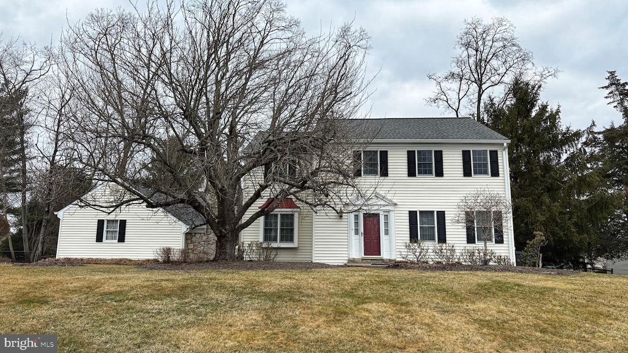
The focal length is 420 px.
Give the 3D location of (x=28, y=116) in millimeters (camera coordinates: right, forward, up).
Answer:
(-15892, 23281, 3329)

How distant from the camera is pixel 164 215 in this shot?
19.8 m

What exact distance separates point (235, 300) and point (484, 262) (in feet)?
31.8

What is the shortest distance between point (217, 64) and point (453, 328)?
846 cm

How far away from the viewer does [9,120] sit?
21.5m

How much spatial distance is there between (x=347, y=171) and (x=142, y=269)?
21.1 ft

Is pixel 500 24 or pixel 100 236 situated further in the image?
pixel 500 24

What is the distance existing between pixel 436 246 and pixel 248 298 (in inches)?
392

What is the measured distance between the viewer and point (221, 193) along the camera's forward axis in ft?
38.4

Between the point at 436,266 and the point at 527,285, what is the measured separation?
3512 mm

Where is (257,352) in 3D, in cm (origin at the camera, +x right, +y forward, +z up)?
(-70, 519, -218)

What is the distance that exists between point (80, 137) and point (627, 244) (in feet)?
97.5

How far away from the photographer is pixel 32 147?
21688 millimetres

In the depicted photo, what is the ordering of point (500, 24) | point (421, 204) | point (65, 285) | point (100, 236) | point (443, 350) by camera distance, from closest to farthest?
point (443, 350) → point (65, 285) → point (421, 204) → point (100, 236) → point (500, 24)

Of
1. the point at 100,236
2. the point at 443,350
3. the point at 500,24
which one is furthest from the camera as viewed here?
the point at 500,24

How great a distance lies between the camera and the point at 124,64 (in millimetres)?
11008

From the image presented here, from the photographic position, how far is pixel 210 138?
10.9 meters

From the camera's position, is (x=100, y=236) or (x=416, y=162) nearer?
(x=416, y=162)

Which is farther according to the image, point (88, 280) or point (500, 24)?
point (500, 24)

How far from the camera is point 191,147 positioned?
11.5 meters

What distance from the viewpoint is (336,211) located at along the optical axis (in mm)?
12461

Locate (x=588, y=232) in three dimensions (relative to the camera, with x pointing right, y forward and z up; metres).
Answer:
(13.50, 20.58, -2.76)

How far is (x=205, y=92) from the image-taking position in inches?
427
